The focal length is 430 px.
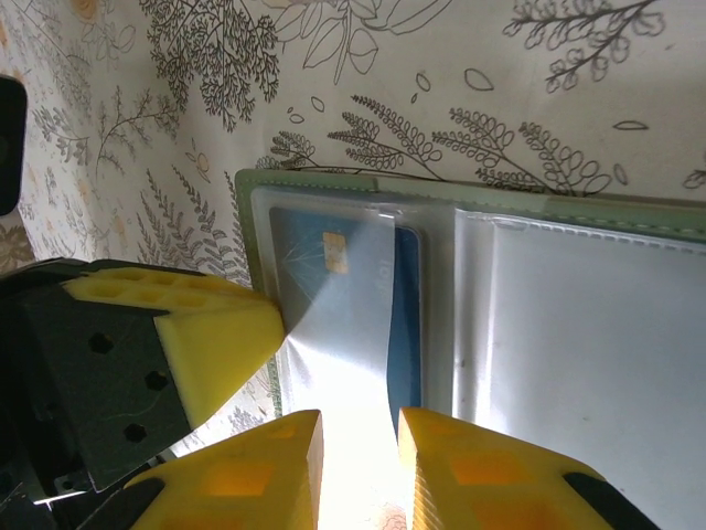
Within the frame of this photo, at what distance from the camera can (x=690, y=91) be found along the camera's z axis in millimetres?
64

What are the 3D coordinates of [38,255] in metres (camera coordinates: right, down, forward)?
(-0.366, -0.010, 0.489)

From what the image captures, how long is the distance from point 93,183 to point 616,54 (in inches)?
11.51

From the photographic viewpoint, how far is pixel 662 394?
73 mm

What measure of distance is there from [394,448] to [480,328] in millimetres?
63

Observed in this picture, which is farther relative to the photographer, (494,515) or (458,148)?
(458,148)

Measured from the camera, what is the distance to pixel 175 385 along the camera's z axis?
119mm

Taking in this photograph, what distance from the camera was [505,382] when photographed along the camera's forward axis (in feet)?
0.306

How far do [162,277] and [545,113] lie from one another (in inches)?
5.08

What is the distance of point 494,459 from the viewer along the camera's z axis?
2.74 inches

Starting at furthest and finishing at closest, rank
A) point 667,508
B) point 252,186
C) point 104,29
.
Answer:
point 104,29, point 252,186, point 667,508

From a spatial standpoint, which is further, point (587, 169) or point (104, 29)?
point (104, 29)

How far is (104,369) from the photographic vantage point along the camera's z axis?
0.115 m

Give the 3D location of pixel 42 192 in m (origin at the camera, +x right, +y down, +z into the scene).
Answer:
(-0.277, -0.063, 0.375)

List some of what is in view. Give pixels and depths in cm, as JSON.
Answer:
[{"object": "blue credit card", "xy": [408, 320], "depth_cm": 10.6}]

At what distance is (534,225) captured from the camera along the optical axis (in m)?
0.080

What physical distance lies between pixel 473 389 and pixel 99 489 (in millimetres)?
110

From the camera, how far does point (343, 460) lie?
16.0 centimetres
